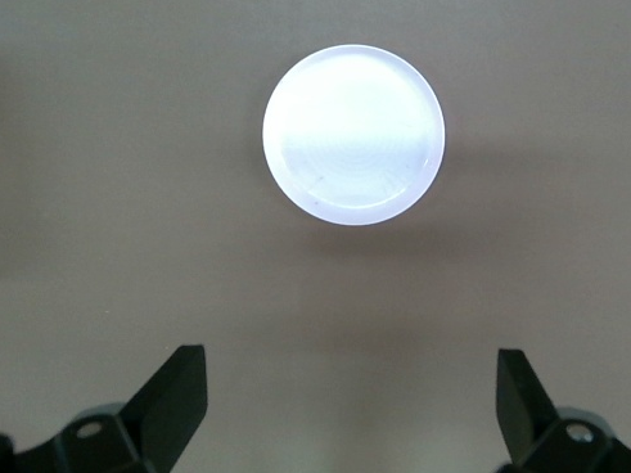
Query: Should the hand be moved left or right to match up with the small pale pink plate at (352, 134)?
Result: left
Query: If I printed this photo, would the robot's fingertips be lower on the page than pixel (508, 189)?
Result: yes
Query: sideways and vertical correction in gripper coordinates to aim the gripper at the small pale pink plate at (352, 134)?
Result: 2.3 cm left, 6.5 cm up
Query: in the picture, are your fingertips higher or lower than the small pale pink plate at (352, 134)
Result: lower
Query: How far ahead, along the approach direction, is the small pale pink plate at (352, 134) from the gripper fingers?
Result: 35.6 cm
